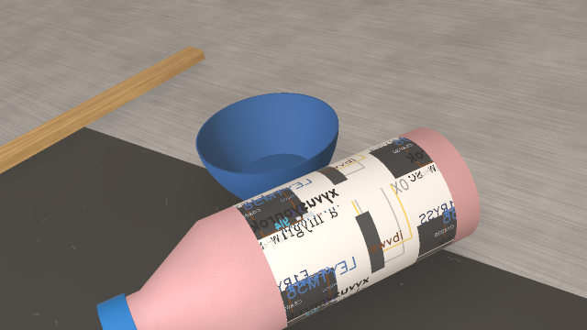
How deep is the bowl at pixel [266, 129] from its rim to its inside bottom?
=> ~0.040 m
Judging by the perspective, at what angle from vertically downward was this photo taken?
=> ~54 degrees
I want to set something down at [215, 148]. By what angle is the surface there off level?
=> ~68 degrees
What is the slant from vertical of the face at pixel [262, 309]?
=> ~12 degrees
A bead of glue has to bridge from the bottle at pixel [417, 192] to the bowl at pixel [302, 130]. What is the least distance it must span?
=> ~0.016 m
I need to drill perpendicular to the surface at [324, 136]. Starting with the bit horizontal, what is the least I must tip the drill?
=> ~25 degrees
